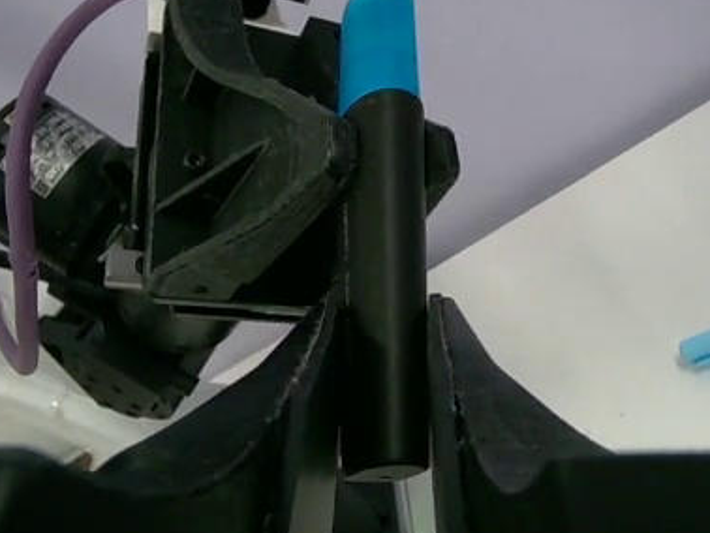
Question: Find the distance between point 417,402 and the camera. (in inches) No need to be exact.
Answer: 5

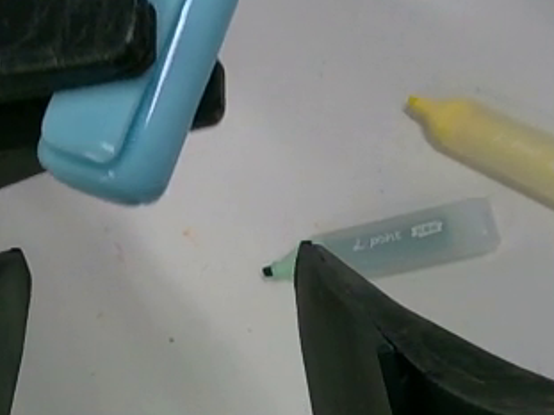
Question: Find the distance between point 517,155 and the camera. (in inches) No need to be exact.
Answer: 12

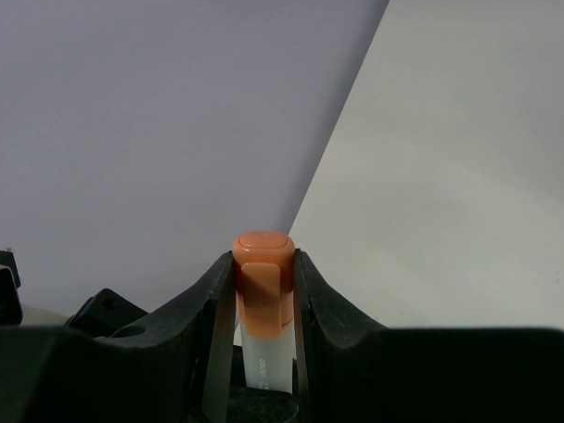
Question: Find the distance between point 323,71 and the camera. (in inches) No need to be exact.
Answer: 22

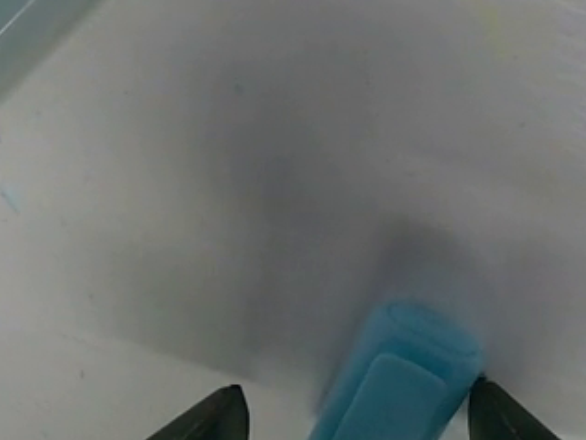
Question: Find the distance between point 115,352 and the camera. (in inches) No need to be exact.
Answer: 7

